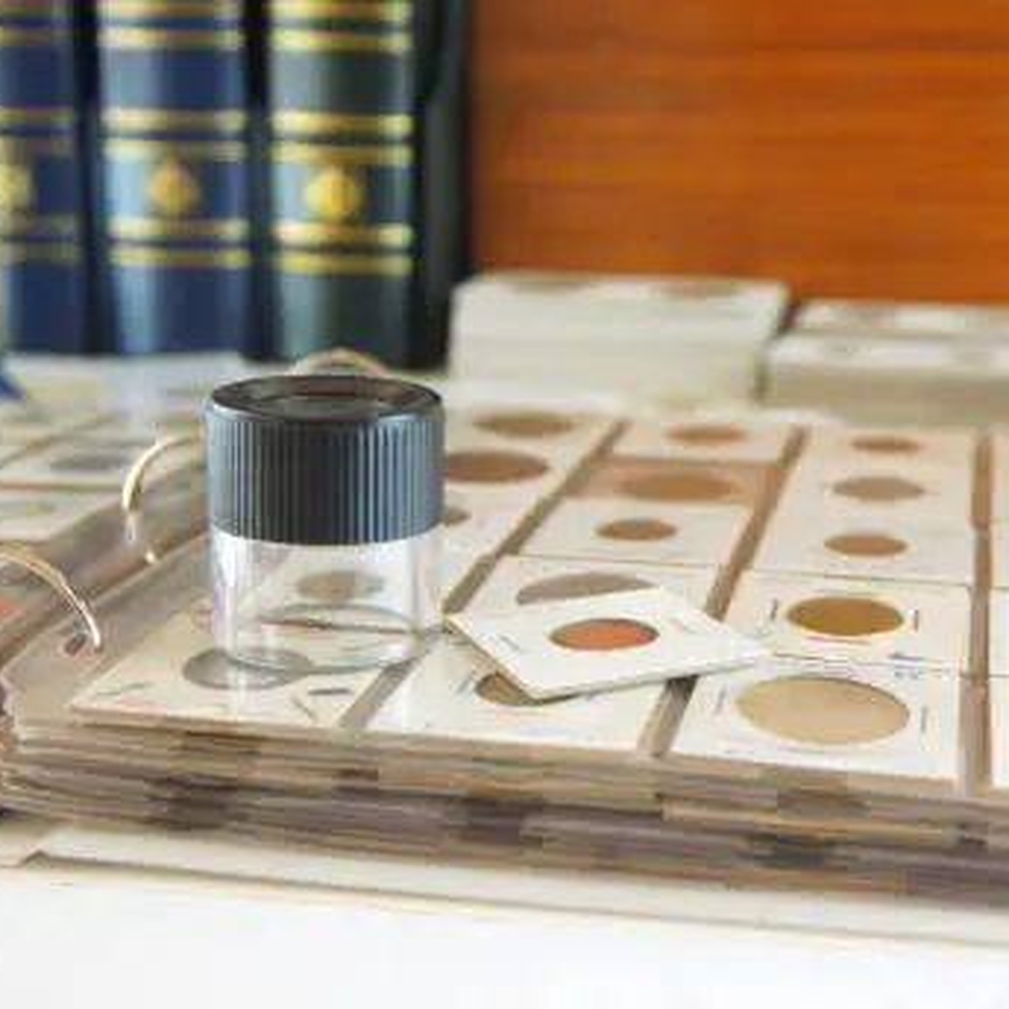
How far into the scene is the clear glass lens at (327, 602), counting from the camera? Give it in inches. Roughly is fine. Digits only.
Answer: 21
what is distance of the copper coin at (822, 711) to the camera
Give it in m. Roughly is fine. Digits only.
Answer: 0.51
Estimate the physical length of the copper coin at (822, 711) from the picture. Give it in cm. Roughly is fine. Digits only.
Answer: 3
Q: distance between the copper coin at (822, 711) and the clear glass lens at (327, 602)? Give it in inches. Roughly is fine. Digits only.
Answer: 4
